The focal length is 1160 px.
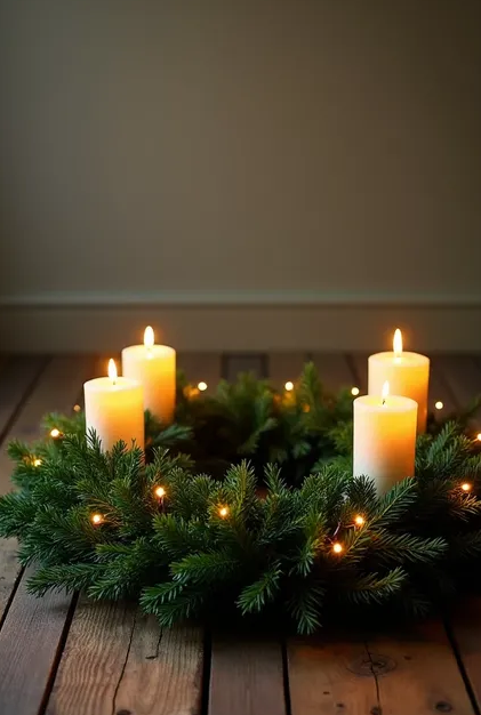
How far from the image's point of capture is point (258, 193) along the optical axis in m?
3.76

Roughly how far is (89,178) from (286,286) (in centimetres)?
73

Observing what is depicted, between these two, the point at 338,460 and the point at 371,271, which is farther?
the point at 371,271

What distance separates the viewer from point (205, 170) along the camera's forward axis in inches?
148

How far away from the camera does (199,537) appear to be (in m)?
1.75

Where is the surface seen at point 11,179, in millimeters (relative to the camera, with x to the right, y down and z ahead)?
(-739, -575, 3752)

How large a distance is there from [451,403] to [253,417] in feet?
3.17

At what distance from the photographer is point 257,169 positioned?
3744 millimetres

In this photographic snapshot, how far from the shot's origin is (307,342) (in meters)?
3.82

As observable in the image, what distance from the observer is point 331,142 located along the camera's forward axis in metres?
3.72

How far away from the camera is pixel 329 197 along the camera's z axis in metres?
3.76

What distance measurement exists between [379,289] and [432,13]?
888 millimetres

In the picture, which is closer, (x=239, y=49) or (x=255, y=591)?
(x=255, y=591)

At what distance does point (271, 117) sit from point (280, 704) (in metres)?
2.50

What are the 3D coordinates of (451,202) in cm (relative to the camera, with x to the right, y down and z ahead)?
(69, -50, 376)

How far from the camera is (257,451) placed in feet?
7.69

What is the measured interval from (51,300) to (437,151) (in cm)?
134

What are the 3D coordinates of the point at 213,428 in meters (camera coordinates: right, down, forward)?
(-0.06, 0.15, 2.40)

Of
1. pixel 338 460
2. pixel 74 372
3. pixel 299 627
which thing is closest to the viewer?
pixel 299 627

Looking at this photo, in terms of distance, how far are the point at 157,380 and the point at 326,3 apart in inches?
72.3

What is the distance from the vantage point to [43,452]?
212cm

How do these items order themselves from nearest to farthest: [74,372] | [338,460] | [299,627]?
[299,627] → [338,460] → [74,372]
